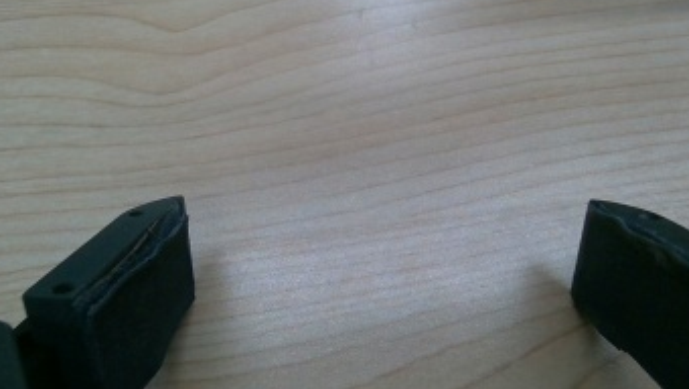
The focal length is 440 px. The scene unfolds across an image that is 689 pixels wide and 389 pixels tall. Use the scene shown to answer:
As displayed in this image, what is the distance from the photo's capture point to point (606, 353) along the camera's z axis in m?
0.096

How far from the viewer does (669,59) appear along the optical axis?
0.136 metres

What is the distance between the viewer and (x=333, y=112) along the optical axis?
0.125 metres

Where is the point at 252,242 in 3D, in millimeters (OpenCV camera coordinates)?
(-23, 12, 107)

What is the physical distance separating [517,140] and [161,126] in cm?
9.9

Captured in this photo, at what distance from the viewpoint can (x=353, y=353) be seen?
9.5 cm

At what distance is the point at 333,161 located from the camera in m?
0.118

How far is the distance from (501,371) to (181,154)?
0.312 feet

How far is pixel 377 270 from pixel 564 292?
0.044 metres

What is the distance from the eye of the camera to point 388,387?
92 mm

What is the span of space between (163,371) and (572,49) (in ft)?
0.474

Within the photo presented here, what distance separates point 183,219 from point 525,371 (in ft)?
0.257

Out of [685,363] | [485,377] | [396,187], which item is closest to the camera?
[685,363]

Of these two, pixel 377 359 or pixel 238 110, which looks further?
pixel 238 110

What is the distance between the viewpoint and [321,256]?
4.15 inches

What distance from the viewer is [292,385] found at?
0.301ft

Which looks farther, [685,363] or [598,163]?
[598,163]

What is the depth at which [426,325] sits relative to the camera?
9.8 cm

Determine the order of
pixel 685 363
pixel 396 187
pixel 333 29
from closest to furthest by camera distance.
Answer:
pixel 685 363
pixel 396 187
pixel 333 29

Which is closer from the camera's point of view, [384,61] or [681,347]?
[681,347]

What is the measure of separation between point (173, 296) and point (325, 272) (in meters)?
0.036

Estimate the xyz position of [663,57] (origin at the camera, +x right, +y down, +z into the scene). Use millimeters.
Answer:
(98, -42, 137)

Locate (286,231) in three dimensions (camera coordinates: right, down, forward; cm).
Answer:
(-1.4, 0.9, 10.8)
